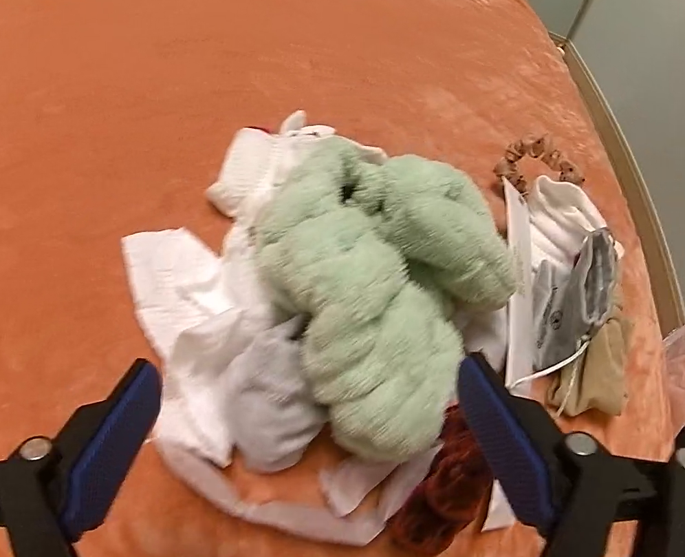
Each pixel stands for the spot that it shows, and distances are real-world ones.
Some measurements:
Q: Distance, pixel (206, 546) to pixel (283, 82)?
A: 33.6 cm.
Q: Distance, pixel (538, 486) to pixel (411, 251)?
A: 12.1 cm.
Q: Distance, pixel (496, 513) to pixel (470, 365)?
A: 14.1 cm.
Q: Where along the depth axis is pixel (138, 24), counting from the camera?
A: 33.0 cm.
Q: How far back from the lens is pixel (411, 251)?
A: 17.9 cm.
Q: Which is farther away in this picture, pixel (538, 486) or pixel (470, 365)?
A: Pixel (470, 365).
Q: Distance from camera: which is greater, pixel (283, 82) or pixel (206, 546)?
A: Pixel (283, 82).
